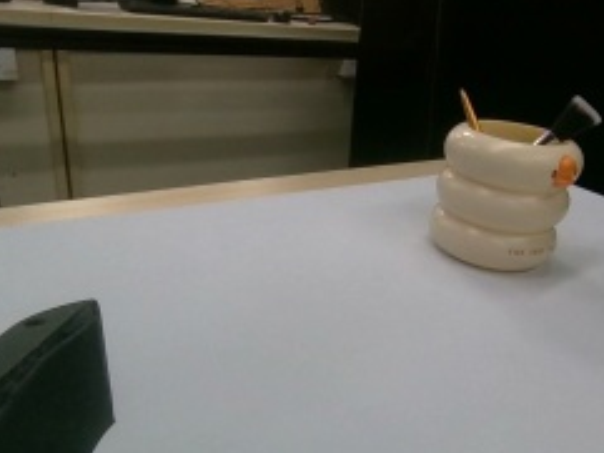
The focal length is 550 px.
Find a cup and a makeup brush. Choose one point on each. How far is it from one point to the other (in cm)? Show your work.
Cup: at (507, 176), depth ≈ 38.2 cm
Makeup brush: at (580, 116), depth ≈ 39.5 cm
Offset across the image ≈ 7.5 cm
Depth offset = 39.5 − 38.2 = 1.3 cm
Distance = √(offset across the image² + depth offset²) = √(7.5² + 1.3²) = 7.6 cm
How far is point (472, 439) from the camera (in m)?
0.26
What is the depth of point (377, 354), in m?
0.31
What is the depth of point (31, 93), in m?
1.31
